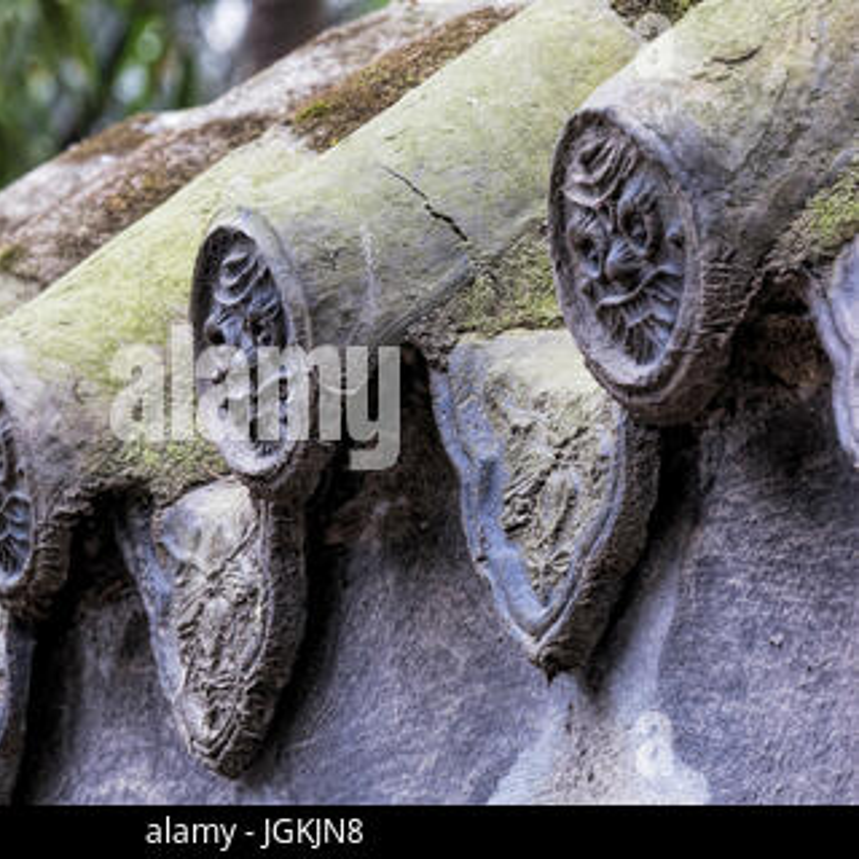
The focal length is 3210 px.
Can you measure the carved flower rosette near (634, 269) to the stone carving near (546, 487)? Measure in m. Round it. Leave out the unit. 0.1
